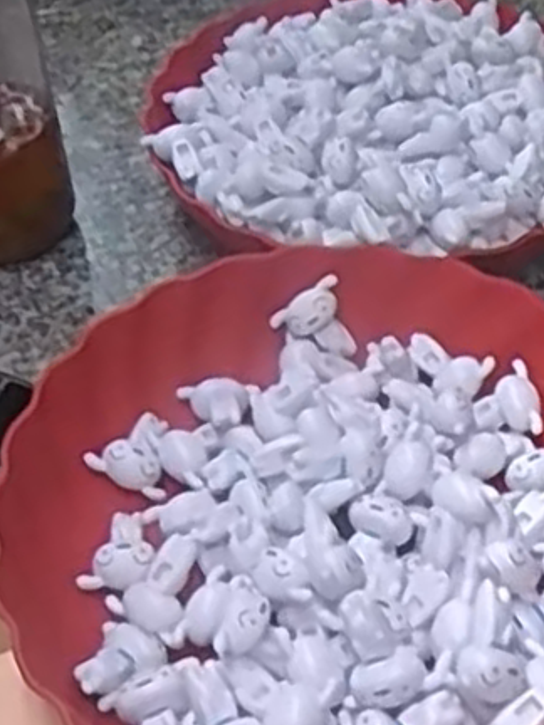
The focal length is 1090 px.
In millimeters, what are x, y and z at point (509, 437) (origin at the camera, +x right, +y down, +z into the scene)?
(96, 30, 442)

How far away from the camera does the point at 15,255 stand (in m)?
0.536

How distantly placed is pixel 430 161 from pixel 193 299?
0.460 ft

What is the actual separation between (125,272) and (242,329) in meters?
0.098

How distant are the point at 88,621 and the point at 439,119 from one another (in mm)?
287

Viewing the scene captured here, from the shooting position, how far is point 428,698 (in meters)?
0.352

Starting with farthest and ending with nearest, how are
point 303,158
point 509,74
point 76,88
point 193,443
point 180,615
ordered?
1. point 76,88
2. point 509,74
3. point 303,158
4. point 193,443
5. point 180,615

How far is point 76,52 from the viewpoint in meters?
0.675

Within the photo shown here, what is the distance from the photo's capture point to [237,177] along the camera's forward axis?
0.504 metres

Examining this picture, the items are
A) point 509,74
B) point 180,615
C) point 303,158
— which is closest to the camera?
point 180,615

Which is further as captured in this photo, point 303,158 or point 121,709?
point 303,158

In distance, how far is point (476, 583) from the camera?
368 mm

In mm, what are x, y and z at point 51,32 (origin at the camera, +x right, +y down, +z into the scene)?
(-144, -215, 700)

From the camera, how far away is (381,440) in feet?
1.365

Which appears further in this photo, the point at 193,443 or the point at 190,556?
the point at 193,443

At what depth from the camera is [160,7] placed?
0.714m

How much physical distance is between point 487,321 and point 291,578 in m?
0.149

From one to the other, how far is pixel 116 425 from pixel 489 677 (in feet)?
0.593

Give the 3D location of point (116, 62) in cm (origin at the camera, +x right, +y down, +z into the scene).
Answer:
(-9.6, -18.6, 66.9)

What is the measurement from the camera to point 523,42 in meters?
0.579

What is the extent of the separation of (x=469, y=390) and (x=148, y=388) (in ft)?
0.437

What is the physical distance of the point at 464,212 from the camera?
0.494 metres
